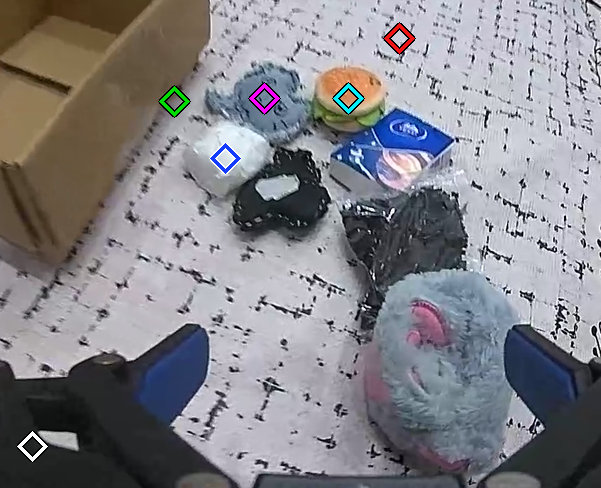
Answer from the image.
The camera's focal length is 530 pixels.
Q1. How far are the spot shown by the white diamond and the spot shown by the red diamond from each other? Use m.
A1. Just about 0.426m.

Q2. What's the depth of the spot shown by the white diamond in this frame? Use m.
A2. The depth is 0.066m.

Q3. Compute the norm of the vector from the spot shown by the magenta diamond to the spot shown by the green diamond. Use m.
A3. My estimate is 0.065m.

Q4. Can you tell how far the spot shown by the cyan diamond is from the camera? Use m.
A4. That's 0.332m.

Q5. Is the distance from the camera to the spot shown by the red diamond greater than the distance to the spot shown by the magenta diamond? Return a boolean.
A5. true

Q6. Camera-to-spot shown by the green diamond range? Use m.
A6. Maybe 0.353m.

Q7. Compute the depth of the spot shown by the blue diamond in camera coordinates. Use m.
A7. The camera is 0.304m from the spot shown by the blue diamond.

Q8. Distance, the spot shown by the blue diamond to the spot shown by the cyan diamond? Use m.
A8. Around 0.091m.

